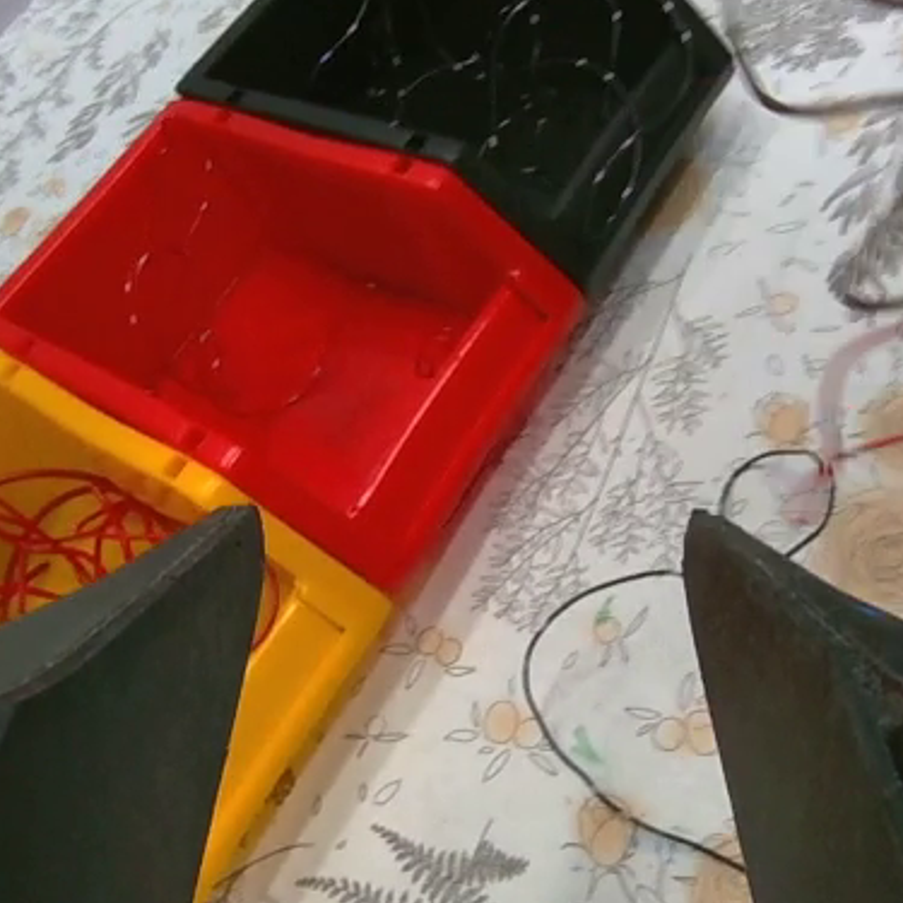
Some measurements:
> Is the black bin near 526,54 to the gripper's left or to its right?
right
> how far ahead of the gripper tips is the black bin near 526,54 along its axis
28.7 cm
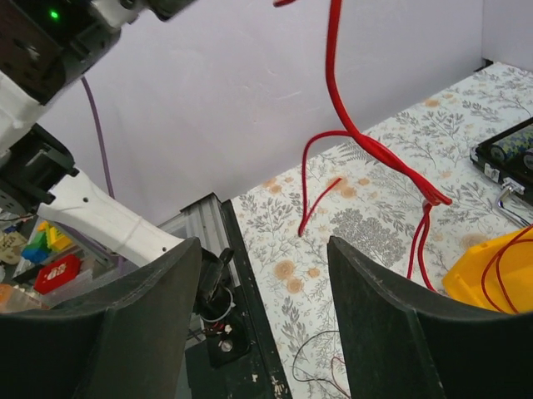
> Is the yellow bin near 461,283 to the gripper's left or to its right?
right
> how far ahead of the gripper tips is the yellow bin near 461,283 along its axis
10.5 cm
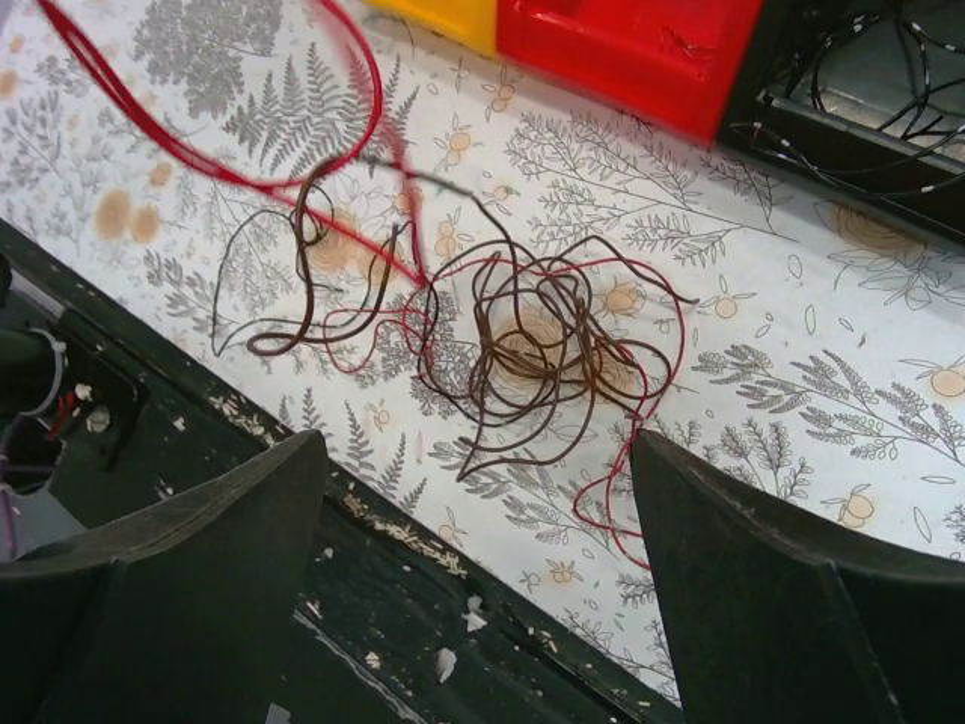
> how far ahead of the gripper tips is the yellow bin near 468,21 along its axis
24.7 cm
